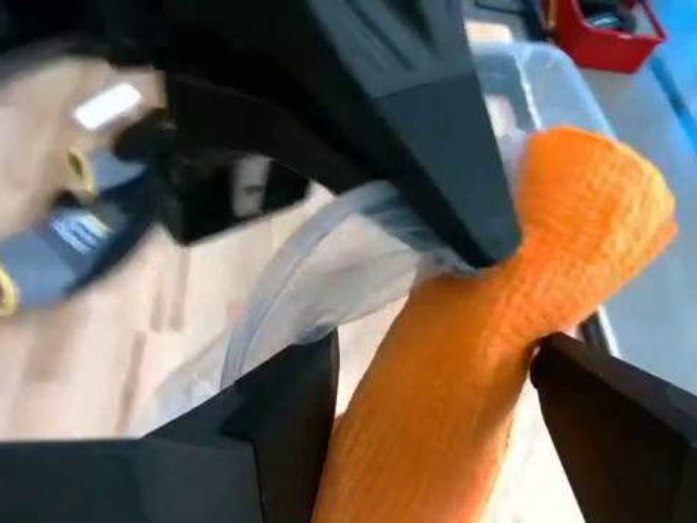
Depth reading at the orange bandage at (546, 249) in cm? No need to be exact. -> Around 9 centimeters.
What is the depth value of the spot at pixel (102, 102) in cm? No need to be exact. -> Around 60 centimeters.
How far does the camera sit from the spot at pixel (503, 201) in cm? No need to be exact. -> Around 8 centimeters.
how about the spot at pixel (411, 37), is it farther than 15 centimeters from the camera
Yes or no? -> No.
